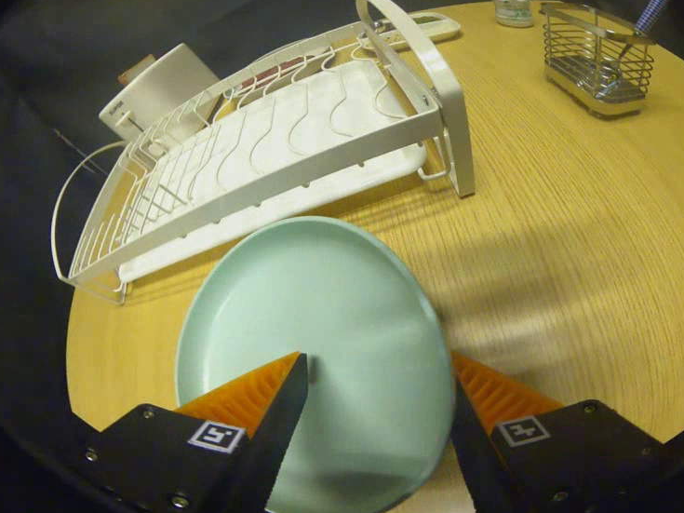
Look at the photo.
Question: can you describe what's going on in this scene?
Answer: a gripper with orange pads is reaching toward a pale green plate on a light wooden table. behind the plate is a white wire dish rack, and a small metal wire basket sits off to the upper right. the area around the table is dark.

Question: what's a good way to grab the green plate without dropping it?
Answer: grip it firmly by the rim with one finger on each side of the edge, and keep it level as you lift.

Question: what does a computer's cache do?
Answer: it keeps recently or often used data close at hand so the computer can get to it faster.

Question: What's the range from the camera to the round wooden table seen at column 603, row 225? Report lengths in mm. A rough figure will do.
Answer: Somewhere near 153 mm.

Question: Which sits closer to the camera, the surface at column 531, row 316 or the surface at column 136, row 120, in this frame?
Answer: the surface at column 531, row 316

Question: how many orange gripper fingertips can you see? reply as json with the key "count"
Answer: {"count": 2}

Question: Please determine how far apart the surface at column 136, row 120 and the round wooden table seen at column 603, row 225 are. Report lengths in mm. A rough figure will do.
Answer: That's roughly 543 mm.

